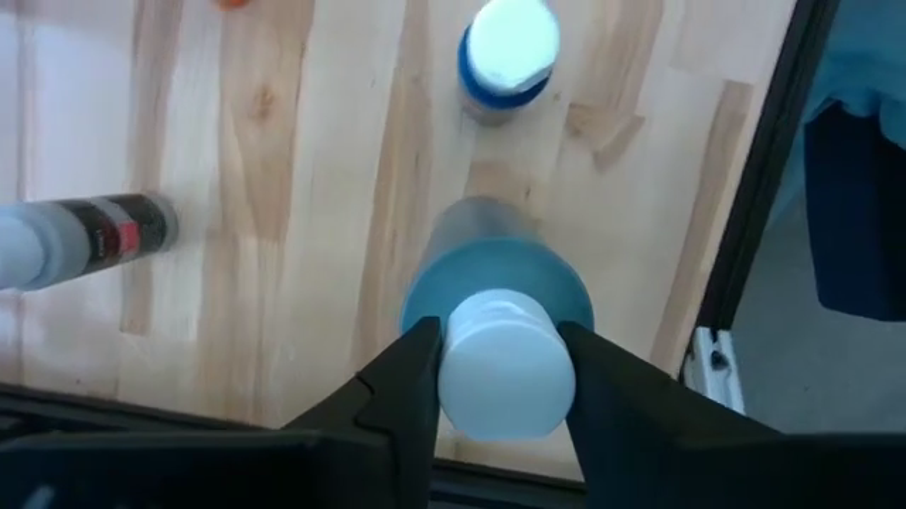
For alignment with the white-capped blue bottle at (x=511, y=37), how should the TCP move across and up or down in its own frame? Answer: 0.6 centimeters to the right / 7.0 centimeters up
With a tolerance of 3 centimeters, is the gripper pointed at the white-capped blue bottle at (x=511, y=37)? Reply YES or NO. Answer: NO
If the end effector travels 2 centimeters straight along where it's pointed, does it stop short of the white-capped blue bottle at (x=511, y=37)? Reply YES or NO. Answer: YES
